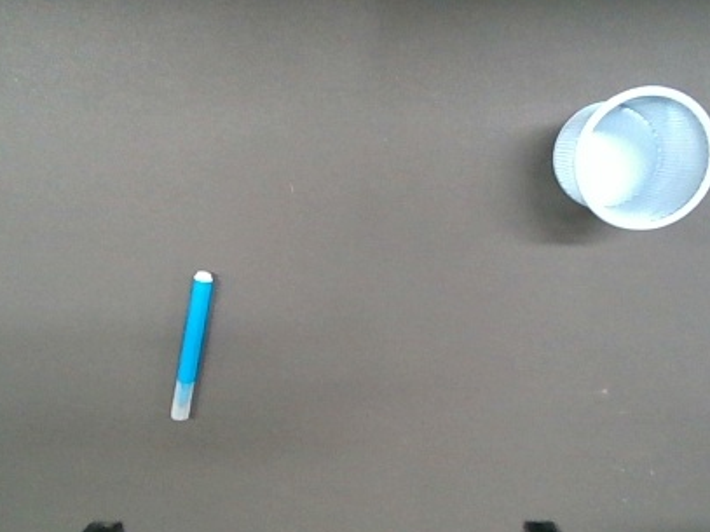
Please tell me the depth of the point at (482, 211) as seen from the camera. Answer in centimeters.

Close to 54.5 centimeters.

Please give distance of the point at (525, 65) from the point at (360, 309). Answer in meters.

Straight line: 0.232 meters.

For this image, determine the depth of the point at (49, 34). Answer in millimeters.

Roughly 547 millimeters from the viewpoint.

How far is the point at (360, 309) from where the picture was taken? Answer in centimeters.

56.4 centimeters.

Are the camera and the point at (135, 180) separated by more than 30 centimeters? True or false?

true

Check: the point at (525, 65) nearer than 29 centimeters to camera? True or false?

false

